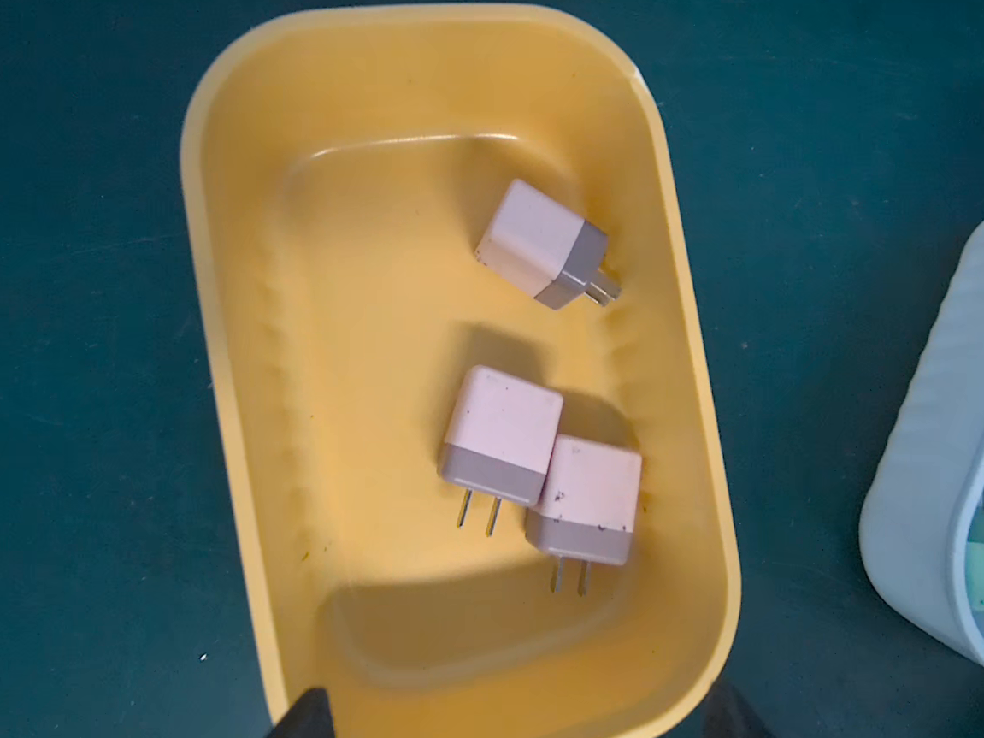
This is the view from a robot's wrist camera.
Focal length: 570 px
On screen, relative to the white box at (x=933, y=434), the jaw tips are lower.
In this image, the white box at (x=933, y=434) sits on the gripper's right.
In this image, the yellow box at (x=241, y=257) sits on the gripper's left.
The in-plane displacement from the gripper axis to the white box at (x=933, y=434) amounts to 0.191 meters right and 0.063 meters down.
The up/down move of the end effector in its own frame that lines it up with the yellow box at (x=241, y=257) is 0.025 meters up.
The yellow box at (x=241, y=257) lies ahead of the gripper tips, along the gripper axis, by 0.130 meters.
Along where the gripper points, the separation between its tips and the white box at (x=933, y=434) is 0.157 meters.
